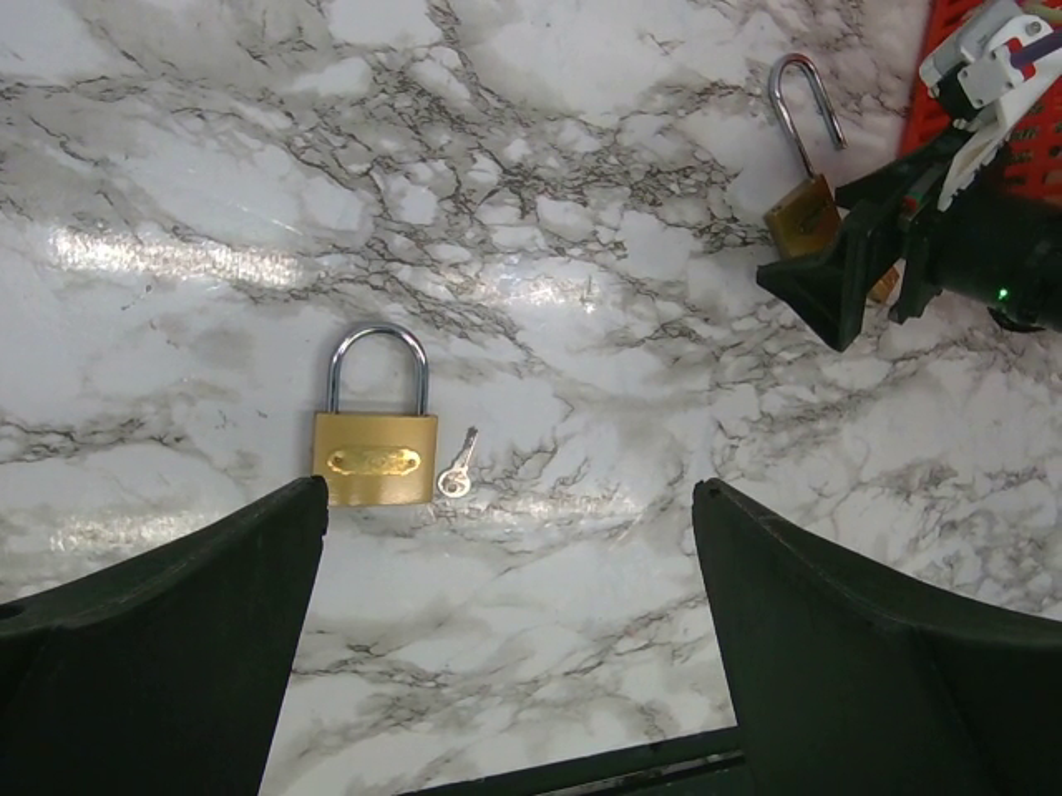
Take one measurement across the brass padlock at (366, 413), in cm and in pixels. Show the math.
Physical size ≈ 6.0 cm
Endpoints: (317, 413), (427, 413)
Apparent size = 427 − 317 = 110 px
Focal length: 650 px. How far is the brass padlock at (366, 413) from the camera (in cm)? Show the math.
Depth = focal length × physical size / apparent size = 650 × 6.0 / 110 = 35.5 cm
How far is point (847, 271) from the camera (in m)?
0.342
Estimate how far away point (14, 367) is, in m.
0.293
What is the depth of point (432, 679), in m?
0.403
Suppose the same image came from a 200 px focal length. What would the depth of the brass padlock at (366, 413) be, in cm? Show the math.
Depth = focal length × physical size / apparent size = 200 × 6.0 / 110 = 10.9 cm
